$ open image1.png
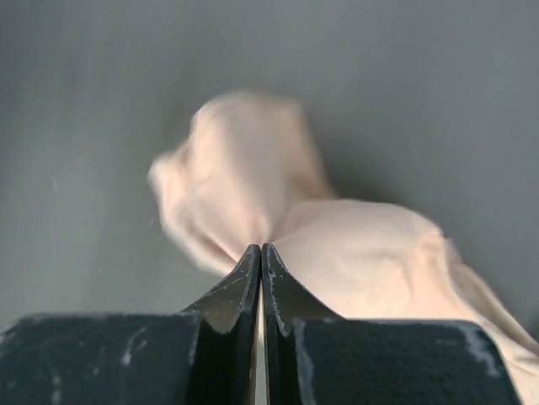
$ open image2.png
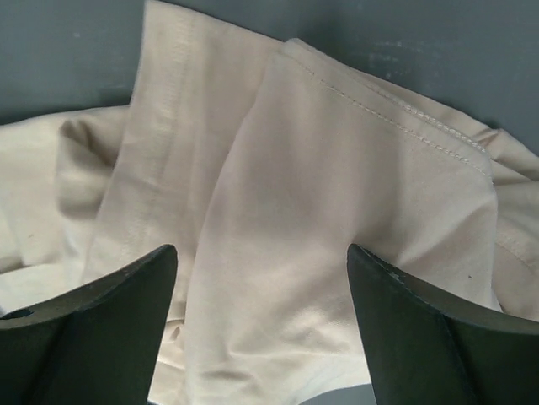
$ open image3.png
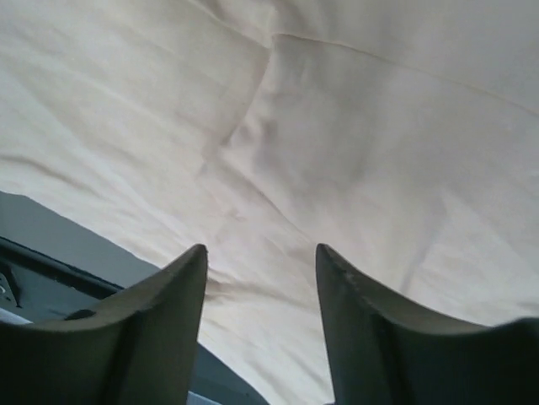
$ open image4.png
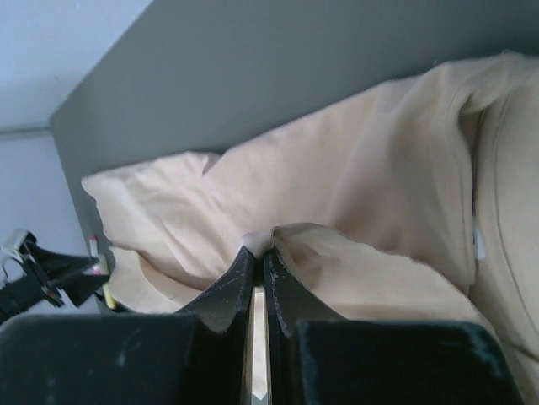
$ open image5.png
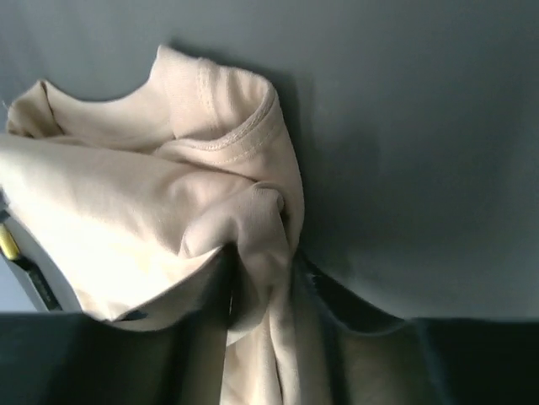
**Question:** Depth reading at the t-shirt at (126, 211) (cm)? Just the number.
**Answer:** 16.2

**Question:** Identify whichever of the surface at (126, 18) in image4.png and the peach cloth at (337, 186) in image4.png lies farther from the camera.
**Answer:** surface at (126, 18) in image4.png

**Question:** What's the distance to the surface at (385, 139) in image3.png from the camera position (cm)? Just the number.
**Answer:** 16.5

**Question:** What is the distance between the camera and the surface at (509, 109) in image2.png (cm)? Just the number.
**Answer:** 16.9

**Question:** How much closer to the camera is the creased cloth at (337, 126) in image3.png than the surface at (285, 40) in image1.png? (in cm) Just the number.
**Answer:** 17.7

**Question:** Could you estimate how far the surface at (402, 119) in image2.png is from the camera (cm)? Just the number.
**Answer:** 14.0

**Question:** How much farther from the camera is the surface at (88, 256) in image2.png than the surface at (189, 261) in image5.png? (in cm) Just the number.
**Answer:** 2.6

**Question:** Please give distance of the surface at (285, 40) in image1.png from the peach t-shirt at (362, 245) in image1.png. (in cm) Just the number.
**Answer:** 22.6

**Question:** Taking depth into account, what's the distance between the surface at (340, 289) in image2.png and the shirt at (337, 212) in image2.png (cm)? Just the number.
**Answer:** 3.7

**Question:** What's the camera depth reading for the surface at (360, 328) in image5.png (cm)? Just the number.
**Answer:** 6.3

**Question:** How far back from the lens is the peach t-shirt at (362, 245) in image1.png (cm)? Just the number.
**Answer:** 33.0

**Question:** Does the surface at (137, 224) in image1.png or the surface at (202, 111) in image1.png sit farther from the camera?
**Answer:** surface at (137, 224) in image1.png

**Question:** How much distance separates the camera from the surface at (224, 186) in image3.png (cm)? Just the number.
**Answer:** 21.2

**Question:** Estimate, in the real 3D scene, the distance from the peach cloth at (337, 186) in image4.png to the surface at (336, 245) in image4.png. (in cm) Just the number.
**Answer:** 6.7

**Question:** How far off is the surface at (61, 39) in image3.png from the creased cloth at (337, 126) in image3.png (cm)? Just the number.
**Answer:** 16.0

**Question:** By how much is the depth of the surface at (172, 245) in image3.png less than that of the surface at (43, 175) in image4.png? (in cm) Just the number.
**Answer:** 51.9

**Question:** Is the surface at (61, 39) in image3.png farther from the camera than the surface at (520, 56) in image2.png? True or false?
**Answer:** True.

